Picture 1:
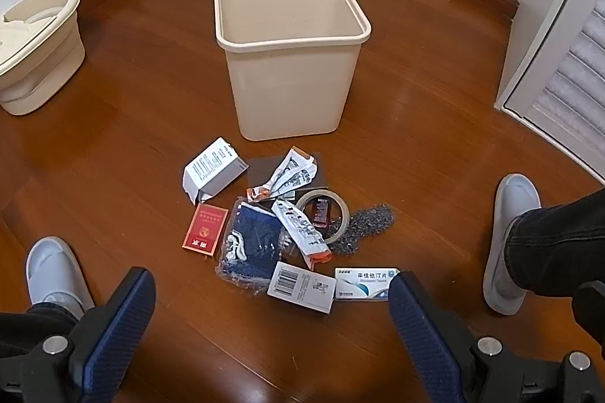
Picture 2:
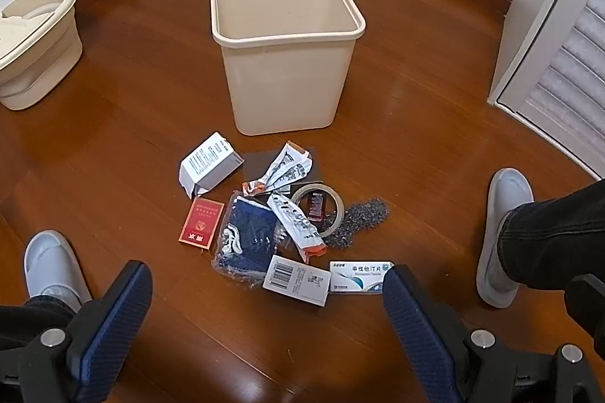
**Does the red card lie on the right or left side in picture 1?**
left

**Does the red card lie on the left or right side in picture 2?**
left

